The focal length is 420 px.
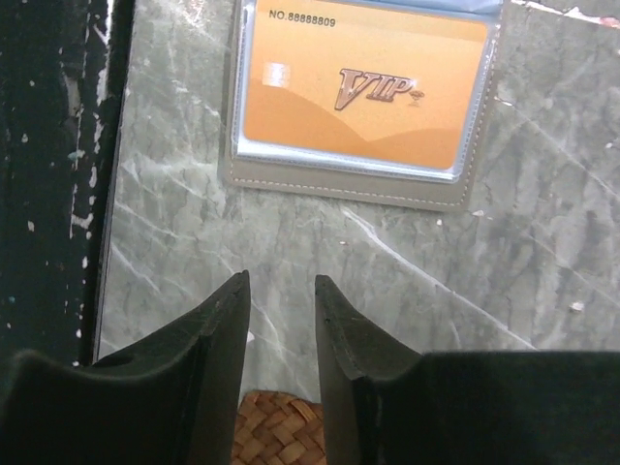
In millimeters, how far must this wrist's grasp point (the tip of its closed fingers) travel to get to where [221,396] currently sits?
61

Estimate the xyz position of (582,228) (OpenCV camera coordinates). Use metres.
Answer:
(0.122, -0.002, 0.190)

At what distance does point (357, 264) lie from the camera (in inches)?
7.78

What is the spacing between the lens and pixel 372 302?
0.667 ft

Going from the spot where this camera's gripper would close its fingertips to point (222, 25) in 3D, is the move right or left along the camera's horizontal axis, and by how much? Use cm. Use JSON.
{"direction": "left", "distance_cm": 2.5}

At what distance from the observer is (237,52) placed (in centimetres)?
16.1

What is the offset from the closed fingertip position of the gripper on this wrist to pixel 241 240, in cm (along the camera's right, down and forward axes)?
(-2.1, -1.4, 4.6)

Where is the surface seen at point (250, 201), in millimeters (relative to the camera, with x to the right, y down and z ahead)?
(-27, -14, 190)

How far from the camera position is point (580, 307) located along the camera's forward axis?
20.2 cm

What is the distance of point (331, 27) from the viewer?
157 mm

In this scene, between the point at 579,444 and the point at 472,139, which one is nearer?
the point at 579,444

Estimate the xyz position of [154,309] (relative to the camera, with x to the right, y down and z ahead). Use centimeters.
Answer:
(-7.8, 3.8, 20.7)

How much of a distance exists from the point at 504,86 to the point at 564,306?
107 mm

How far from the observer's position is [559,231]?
19.1cm

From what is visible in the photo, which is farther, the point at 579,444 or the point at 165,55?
the point at 165,55

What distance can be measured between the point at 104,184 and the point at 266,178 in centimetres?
7.5

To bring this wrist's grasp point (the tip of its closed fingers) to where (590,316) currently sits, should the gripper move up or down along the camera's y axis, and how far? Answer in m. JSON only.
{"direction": "down", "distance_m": 0.022}

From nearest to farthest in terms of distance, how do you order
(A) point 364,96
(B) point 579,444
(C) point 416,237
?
(B) point 579,444 → (A) point 364,96 → (C) point 416,237

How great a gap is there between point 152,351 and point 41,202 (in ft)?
0.501

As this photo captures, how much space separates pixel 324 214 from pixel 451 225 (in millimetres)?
58

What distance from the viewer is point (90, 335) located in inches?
8.40

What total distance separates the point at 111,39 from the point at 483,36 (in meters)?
0.147

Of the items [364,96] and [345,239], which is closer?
[364,96]

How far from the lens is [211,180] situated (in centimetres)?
18.7

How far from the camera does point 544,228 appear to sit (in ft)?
0.625

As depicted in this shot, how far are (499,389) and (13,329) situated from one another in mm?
248

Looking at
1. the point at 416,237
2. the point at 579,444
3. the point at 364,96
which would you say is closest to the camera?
the point at 579,444
